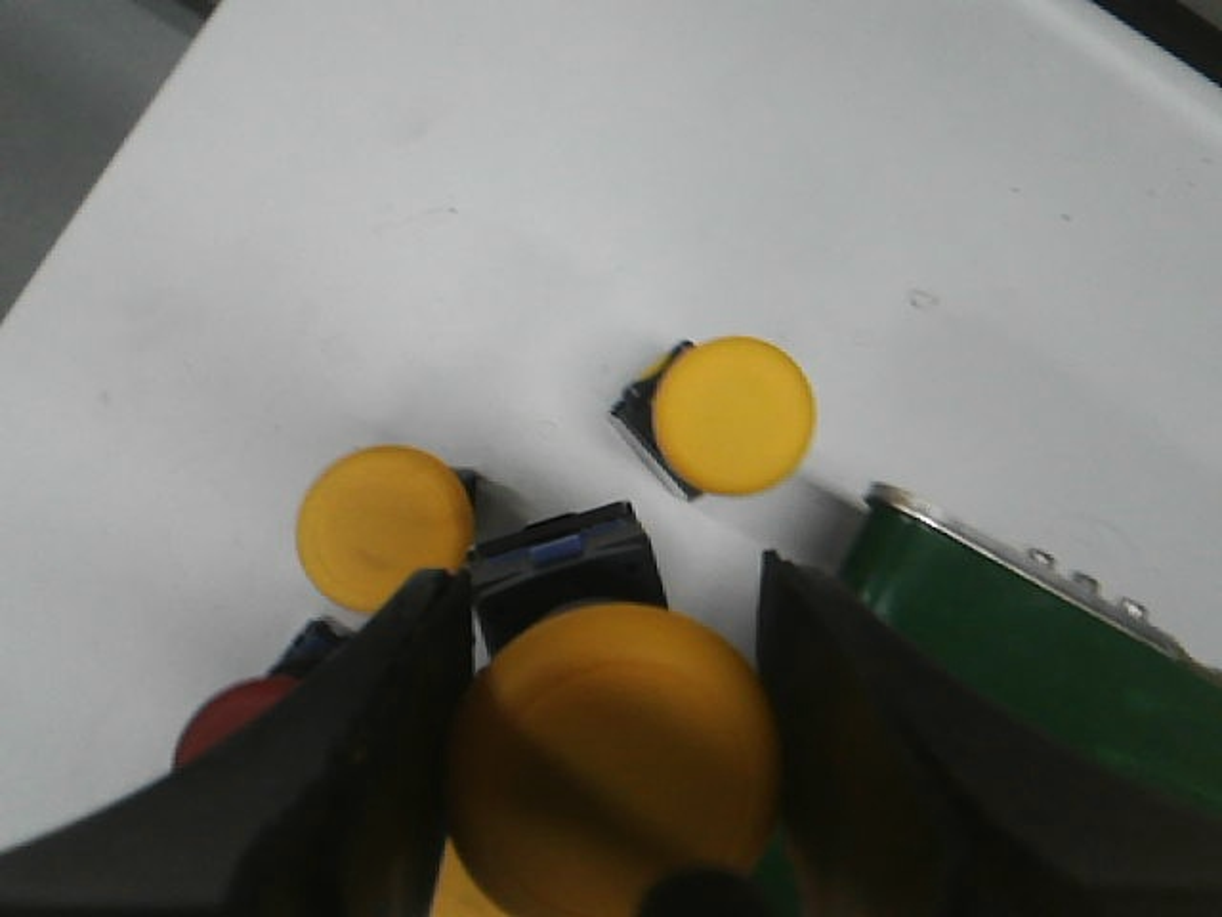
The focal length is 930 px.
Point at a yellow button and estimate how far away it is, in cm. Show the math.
Pixel: (388, 514)
Endpoints: (302, 564), (459, 481)
Size in pixels = √((459 - 302)² + (564 - 481)²) = 178 px
Real size ≈ 3.8 cm
Distance from the camera = focal length · real size / size in pixels = 930 · 3.8 / 178 = 19.9 cm
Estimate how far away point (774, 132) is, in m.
0.300
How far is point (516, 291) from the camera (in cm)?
28.8
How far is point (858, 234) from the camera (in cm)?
30.2
